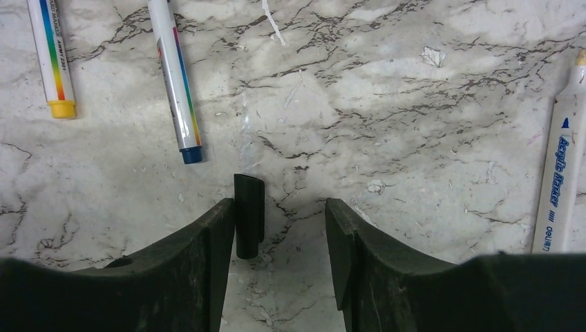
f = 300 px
1. In this wrist-cam shot, is the white pen located at column 568, row 117 on the left or the right side of the fingers? Tell me briefly.
Right.
2. Which way, and how far, should the hand shift sideways to be centered on the yellow-ended pen located at column 45, row 34? Tell me briefly.
That's 0.106 m left.
3. Determine the axial distance between the fingertips and the yellow-ended pen located at column 45, row 34. Tell me briefly.
Estimated 0.053 m.
4. For this image, determine the depth of the white pen located at column 568, row 117. Tell me briefly.
It's roughly 0.138 m from the lens.
